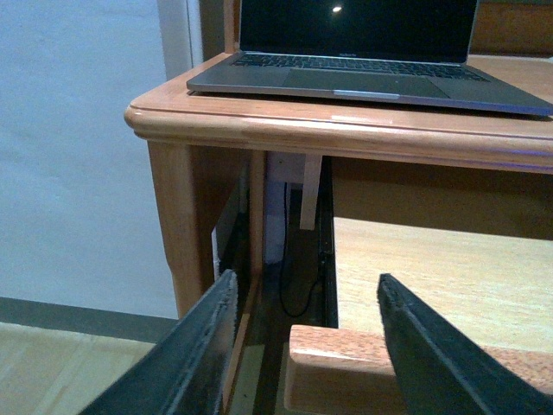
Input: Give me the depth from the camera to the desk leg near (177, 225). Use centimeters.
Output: 33.6 centimeters
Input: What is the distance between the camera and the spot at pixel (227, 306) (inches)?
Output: 3.4 inches
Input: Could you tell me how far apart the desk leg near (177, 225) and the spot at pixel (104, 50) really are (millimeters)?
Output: 375 millimeters
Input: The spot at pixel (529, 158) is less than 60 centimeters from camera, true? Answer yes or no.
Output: Yes
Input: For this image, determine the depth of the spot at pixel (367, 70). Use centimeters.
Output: 37.1 centimeters
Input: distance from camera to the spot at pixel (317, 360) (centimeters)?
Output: 15.7 centimeters
